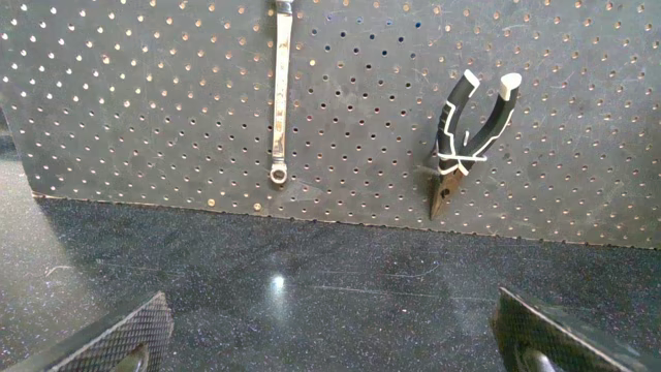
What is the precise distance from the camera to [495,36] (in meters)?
0.292

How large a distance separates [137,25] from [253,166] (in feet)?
0.549

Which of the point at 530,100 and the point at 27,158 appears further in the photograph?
the point at 27,158

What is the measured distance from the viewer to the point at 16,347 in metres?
0.233

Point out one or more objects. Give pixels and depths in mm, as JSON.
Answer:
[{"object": "wrench", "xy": [279, 93], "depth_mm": 317}]

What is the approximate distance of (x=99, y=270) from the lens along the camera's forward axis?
0.299 metres

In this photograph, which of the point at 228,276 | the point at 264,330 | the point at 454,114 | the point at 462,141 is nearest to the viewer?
the point at 264,330

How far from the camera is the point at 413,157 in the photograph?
1.134 feet

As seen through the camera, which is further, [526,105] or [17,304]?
[526,105]

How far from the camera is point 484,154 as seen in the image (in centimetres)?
33.9

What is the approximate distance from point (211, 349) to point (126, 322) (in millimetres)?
186

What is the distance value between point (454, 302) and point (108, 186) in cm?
38.5

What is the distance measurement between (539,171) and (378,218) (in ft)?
0.568

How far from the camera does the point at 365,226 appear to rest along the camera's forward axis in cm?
38.4

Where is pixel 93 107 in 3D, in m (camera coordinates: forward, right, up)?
(0.339, -0.235, 0.081)

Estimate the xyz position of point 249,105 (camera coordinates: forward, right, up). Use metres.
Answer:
(0.331, -0.073, 0.080)

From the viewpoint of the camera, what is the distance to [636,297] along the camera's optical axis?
12.43 inches

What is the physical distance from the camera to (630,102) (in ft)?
1.012
